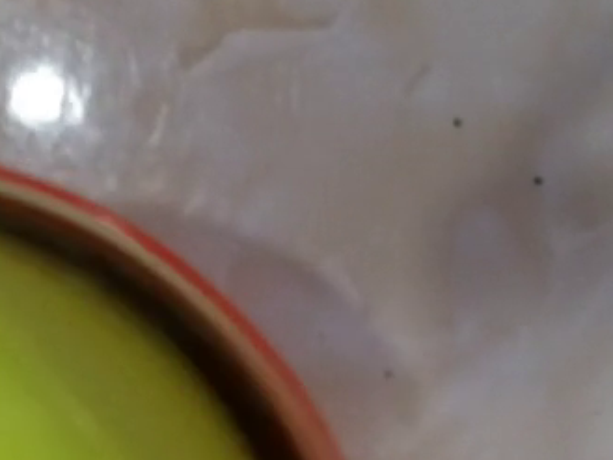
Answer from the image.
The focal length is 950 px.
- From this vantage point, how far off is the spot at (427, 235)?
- Approximately 16.4 cm.
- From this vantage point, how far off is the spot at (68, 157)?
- Approximately 16.1 cm.
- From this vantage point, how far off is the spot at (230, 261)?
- Approximately 16.3 cm.
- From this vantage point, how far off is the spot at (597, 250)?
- Approximately 16.6 cm.
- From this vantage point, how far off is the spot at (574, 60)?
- Approximately 16.4 cm.
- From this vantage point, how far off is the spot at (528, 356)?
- Approximately 16.6 cm.
